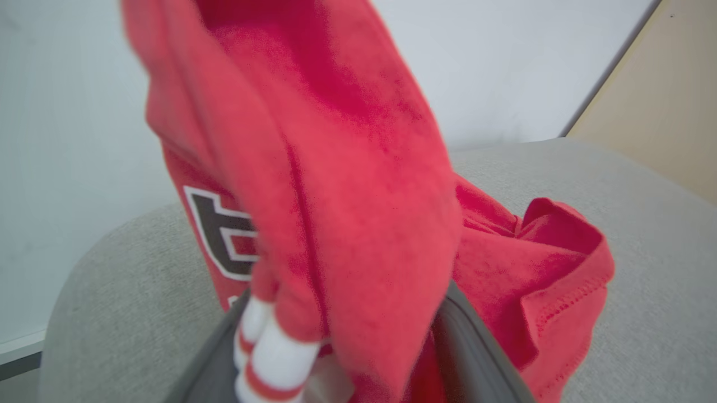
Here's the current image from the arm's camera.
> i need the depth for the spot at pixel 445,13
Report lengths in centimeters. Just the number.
33.7
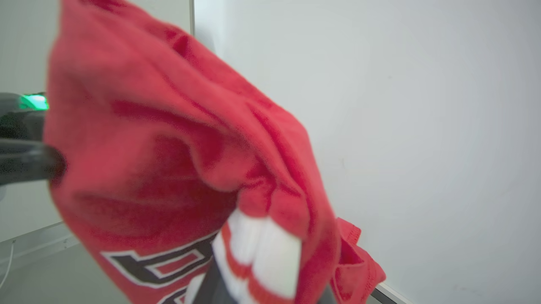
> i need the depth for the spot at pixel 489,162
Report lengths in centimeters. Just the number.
35.2
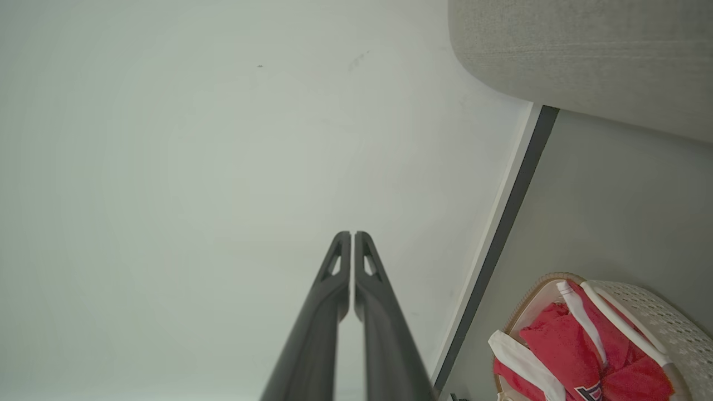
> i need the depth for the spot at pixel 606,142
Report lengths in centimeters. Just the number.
44.3
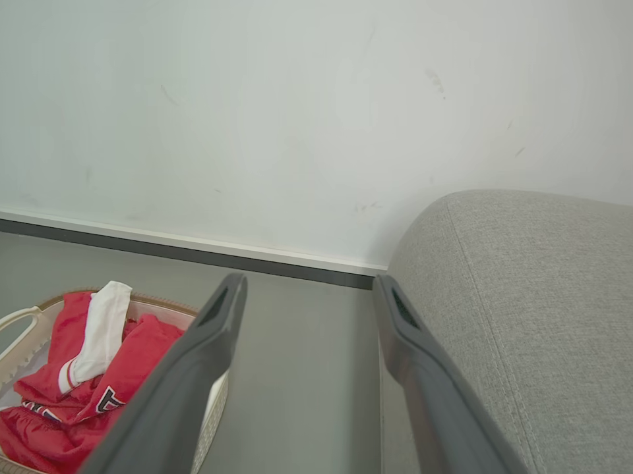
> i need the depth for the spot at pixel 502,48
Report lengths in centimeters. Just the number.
44.4
